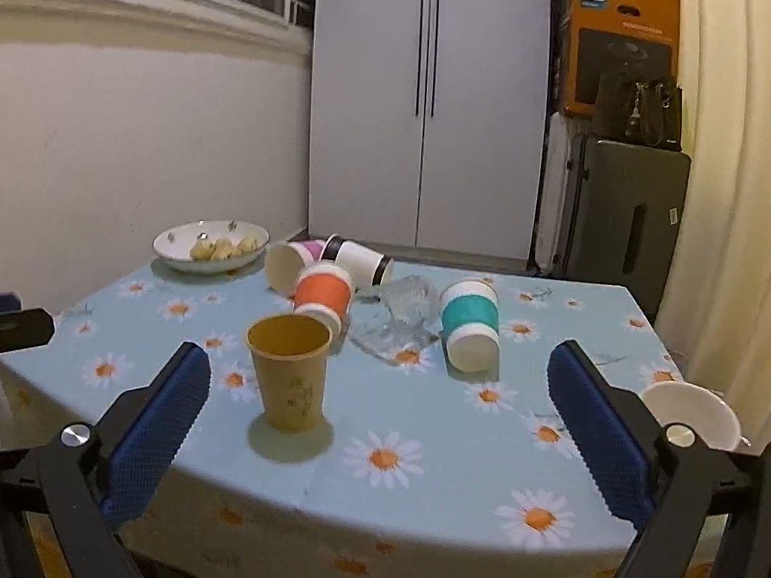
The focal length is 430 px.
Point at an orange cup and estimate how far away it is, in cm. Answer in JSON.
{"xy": [325, 288], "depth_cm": 48.4}
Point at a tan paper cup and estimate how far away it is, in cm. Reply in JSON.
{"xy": [290, 394], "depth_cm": 32.0}
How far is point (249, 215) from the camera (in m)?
1.527
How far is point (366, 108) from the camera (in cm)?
178.6
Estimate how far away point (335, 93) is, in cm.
179.8
